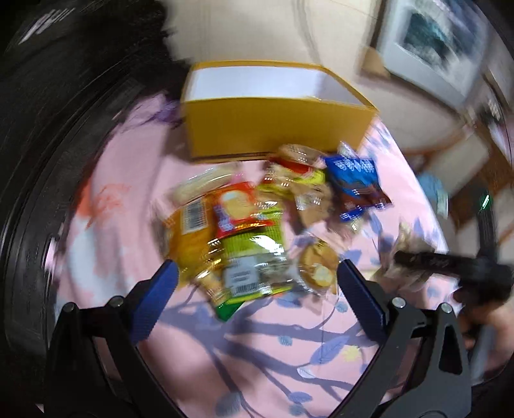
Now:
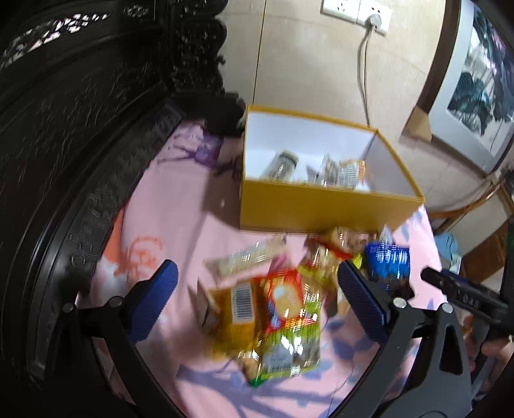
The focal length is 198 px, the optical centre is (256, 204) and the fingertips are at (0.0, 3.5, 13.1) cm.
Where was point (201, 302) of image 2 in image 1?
[159, 226]
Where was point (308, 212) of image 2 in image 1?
[258, 132]
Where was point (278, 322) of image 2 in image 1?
[230, 225]
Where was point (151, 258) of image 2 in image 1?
[116, 201]
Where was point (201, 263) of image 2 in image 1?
[161, 196]
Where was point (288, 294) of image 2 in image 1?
[237, 198]
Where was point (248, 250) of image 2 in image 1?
[202, 174]
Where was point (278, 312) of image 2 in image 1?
[228, 214]
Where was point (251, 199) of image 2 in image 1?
[197, 122]
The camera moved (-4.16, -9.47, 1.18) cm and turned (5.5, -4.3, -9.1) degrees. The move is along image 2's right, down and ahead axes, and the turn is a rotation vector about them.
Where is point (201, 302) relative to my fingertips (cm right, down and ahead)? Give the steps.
Match in image 1: (159, 226)
Lens distortion: too large to triangulate
Depth ≈ 22.8 cm
Right of the camera ≈ -7.2 cm
Down from the camera ≈ 12.7 cm
From the fingertips = (right, down, depth) − fingertips = (-7.2, 12.7, 22.8) − (0.0, 3.5, 13.1) = (-7.2, 9.2, 9.7) cm
If I closed now, would that point be between the fingertips? no
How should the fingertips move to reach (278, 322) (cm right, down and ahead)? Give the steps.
Match in image 1: (230, 225)
Lens distortion: too large to triangulate
Depth ≈ 19.3 cm
Right of the camera ≈ 2.5 cm
Down from the camera ≈ 13.2 cm
From the fingertips = (right, down, depth) − fingertips = (2.5, 13.2, 19.3) − (0.0, 3.5, 13.1) = (2.5, 9.7, 6.2) cm
If I closed now, would that point be between the fingertips? no
